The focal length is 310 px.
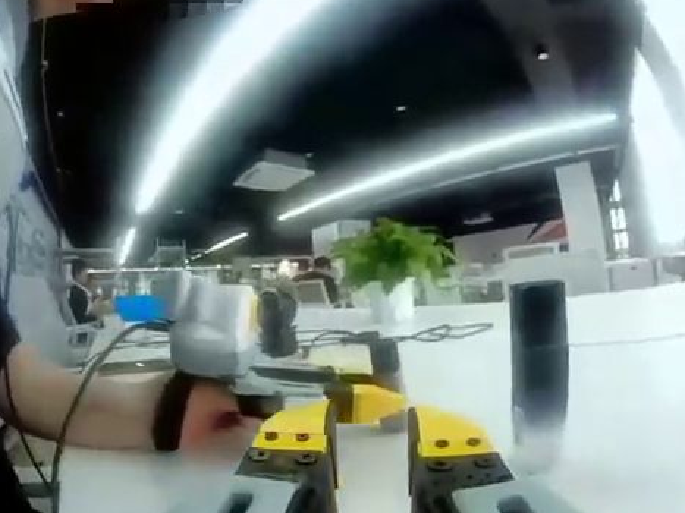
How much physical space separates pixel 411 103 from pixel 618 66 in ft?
7.364

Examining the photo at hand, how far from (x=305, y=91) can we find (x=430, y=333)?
263.3cm

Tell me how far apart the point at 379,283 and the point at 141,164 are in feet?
12.624

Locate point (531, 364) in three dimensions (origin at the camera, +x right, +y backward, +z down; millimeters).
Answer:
(106, -145, 63)

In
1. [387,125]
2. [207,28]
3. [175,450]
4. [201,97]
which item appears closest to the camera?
[175,450]

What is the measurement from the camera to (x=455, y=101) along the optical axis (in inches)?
106.71

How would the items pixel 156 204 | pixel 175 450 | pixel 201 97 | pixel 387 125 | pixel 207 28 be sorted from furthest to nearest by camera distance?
pixel 156 204
pixel 387 125
pixel 201 97
pixel 207 28
pixel 175 450

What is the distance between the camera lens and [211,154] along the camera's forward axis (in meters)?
3.445

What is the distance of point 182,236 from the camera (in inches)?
211.82

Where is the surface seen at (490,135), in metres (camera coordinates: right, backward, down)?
(1.763, -3.262, -1.495)

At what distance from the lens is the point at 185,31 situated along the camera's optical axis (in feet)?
5.269

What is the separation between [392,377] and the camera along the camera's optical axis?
0.789 feet

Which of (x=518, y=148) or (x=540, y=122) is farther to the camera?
(x=518, y=148)

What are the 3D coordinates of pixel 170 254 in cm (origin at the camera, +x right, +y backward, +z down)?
(-302.6, -485.1, -4.0)

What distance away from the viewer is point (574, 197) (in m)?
3.581

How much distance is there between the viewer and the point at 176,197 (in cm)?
436.5

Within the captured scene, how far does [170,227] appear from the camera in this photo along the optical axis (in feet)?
16.813

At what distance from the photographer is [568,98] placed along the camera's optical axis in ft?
7.658

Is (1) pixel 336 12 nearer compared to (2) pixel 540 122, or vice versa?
(1) pixel 336 12

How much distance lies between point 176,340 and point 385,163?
411.2cm

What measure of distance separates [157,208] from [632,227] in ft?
24.383

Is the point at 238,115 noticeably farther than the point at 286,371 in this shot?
Yes

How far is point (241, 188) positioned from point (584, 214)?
5.146 metres
